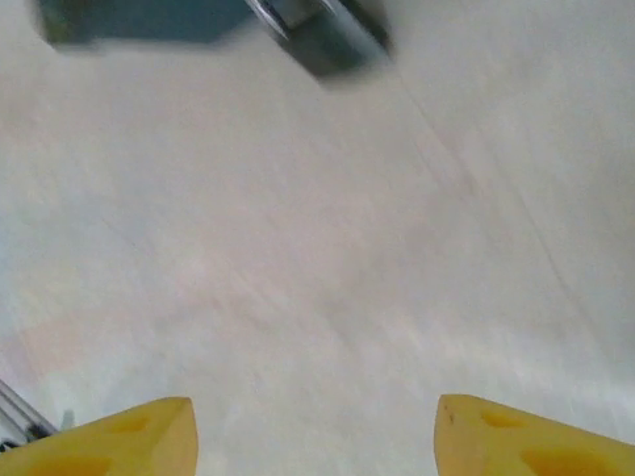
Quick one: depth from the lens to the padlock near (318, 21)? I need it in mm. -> That's 163 millimeters.
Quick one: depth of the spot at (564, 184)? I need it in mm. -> That's 154 millimeters.
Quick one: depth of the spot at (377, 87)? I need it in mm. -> That's 187 millimeters.
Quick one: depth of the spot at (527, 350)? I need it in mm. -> That's 173 millimeters.
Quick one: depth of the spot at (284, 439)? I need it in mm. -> That's 269 millimeters.
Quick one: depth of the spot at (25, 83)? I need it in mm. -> That's 378 millimeters.
